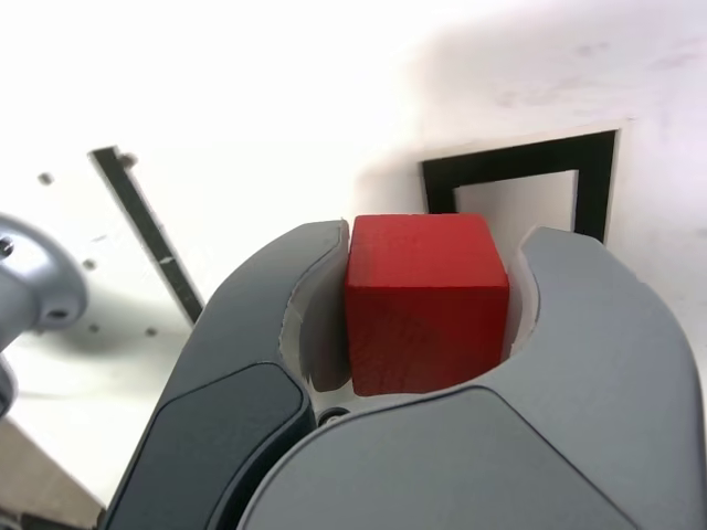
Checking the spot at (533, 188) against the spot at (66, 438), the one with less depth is the spot at (533, 188).
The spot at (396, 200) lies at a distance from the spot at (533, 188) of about 7.3 cm.
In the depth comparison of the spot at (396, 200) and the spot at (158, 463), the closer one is the spot at (158, 463).
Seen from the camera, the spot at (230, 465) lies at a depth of 6.2 cm.
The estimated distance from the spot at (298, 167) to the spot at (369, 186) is 4.1 cm.
